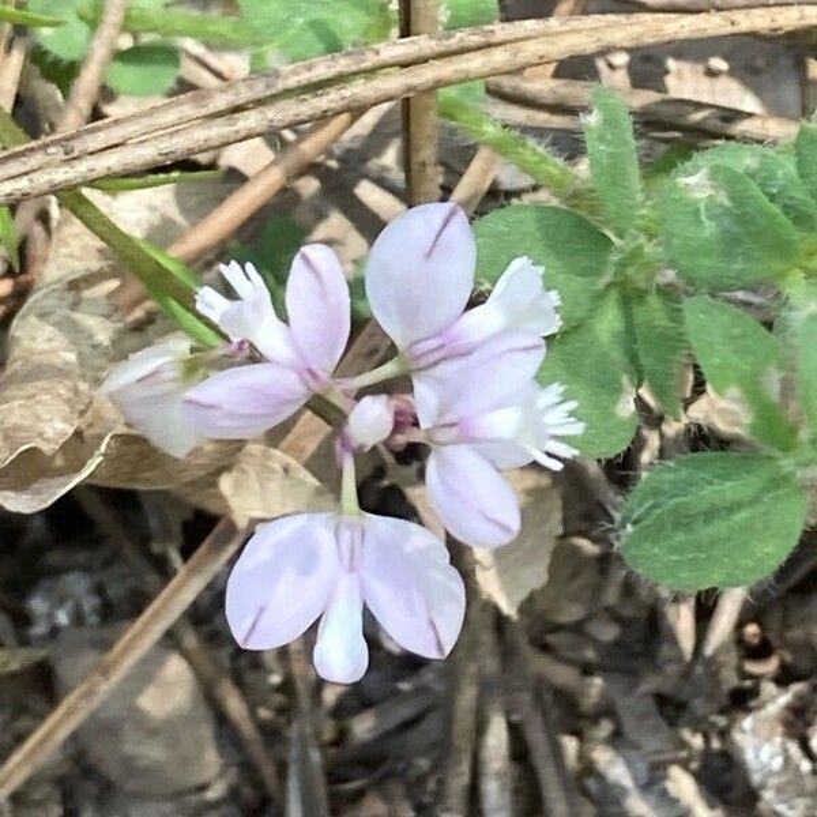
The pale pink flower at pixel (343, 587): how long? (Unit: cm) Format: JSON -> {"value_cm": 1.2}
Which one's nearer, the green stem at pixel (516, 150) or the pale pink flower at pixel (343, 587)? Format: JSON -> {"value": "pale pink flower"}
Give me the width of the green leaf at pixel (712, 520), please. (Unit: cm) Format: JSON -> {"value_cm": 0.7}
